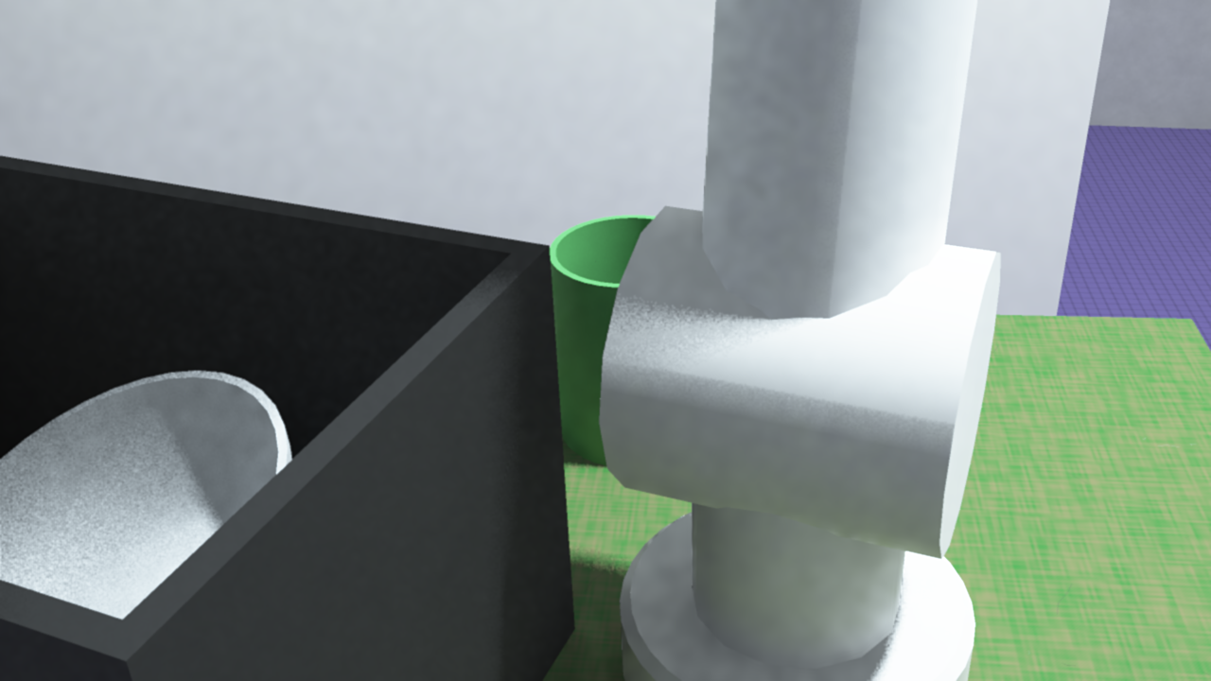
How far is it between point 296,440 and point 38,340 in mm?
130

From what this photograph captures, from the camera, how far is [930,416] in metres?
0.351

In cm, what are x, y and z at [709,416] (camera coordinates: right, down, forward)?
(3.1, 2.3, 37.7)

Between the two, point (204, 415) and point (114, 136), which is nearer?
point (204, 415)

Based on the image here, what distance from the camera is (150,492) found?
44.5 centimetres

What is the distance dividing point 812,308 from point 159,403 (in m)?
0.233

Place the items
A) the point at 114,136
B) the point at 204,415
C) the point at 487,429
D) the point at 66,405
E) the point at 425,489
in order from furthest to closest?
the point at 114,136
the point at 66,405
the point at 204,415
the point at 487,429
the point at 425,489

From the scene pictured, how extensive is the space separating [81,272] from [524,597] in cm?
22.1

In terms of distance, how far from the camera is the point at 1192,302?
238.6 centimetres

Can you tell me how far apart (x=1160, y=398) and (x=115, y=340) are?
1.601ft

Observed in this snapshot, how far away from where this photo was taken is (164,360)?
50.5 cm

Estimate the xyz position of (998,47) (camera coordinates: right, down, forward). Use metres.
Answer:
(0.290, -0.216, 0.928)

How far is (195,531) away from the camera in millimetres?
431

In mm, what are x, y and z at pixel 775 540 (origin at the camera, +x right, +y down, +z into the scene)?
(55, 64, 403)

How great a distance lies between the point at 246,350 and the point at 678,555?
0.184 meters

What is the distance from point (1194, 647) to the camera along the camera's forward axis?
0.478m

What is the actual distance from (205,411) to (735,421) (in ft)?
0.622

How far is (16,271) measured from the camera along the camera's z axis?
0.516 metres

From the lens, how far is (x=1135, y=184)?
112.16 inches

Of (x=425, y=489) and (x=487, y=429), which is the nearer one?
(x=425, y=489)

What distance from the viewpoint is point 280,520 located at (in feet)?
0.977

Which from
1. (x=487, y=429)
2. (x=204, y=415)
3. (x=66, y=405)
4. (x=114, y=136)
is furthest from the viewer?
(x=114, y=136)
